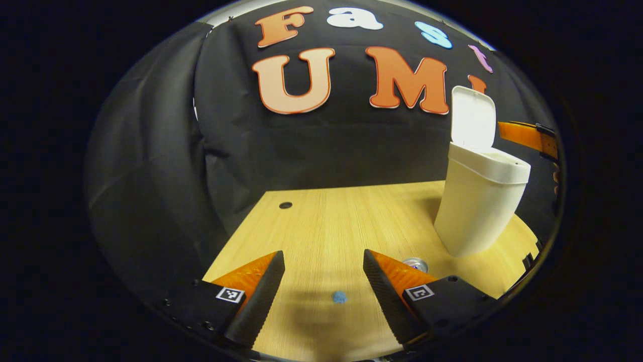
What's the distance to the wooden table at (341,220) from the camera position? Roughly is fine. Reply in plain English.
Estimated at 41cm.

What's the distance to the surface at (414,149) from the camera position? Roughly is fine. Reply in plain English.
Estimated at 53cm.

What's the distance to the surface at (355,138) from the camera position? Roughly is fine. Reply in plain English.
Estimated at 53cm.

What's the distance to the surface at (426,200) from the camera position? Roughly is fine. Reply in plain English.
Estimated at 46cm.

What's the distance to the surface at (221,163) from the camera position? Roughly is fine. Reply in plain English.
Estimated at 55cm.

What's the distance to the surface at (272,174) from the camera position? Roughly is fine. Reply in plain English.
Estimated at 61cm.

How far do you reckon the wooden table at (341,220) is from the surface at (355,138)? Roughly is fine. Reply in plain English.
approx 32cm

